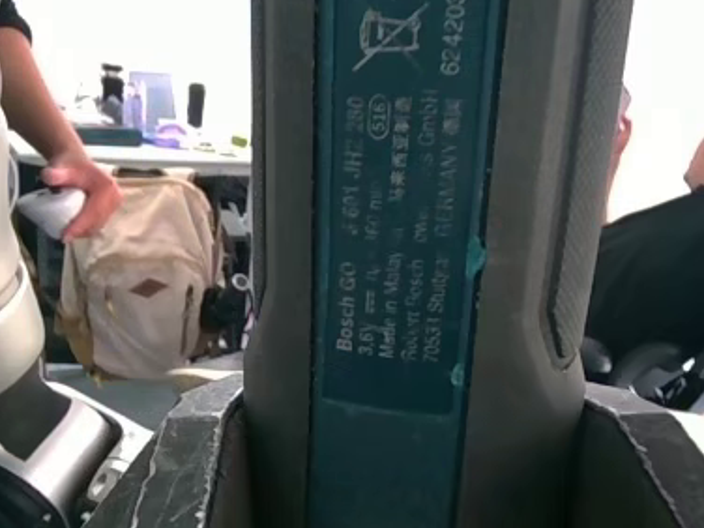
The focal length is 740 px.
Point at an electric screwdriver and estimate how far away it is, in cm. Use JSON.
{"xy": [440, 10], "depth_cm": 6.0}
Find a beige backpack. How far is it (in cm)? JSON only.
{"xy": [137, 279], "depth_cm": 124.8}
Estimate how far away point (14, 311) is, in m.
0.322
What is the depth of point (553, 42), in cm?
6.0
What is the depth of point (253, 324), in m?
0.076
